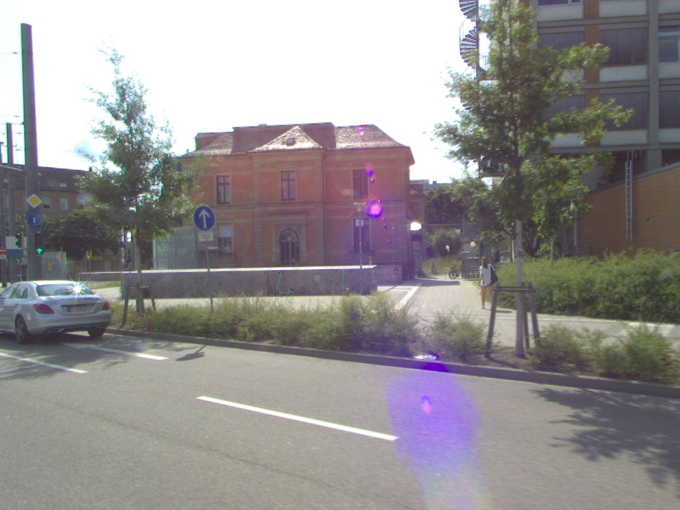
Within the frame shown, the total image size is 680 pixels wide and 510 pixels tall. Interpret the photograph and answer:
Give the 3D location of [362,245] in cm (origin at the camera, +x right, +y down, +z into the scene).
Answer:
(200, -76, 4312)

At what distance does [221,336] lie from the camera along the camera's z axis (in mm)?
11499

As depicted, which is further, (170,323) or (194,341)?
(170,323)

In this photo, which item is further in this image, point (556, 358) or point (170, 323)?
point (170, 323)

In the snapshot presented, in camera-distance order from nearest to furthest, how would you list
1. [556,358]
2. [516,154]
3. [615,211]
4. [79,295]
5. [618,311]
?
[556,358]
[516,154]
[618,311]
[79,295]
[615,211]

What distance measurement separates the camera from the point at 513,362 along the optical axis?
7339 millimetres

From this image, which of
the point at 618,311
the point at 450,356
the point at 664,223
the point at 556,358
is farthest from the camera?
the point at 664,223

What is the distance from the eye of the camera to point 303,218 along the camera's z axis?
43158 mm

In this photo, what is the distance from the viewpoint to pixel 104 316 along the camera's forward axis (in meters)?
12.5

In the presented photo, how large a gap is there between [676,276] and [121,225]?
14.4 m

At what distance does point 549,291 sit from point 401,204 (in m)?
29.1

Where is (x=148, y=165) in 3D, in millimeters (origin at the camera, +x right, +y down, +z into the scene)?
(-5395, -2447, 14937)

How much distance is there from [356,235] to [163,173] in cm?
3375

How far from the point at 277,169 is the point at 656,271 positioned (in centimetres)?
3563

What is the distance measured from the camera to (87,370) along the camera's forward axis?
27.6 feet

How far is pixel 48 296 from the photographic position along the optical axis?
482 inches

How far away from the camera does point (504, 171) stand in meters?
8.04

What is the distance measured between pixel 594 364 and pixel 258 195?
39156 mm

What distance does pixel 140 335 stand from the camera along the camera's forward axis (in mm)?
13351

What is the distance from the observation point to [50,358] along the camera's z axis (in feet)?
32.5

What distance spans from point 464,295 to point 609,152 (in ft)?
51.0

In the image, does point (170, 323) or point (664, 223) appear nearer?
point (170, 323)

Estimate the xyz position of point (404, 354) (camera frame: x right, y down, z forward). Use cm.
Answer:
(112, 165, 842)
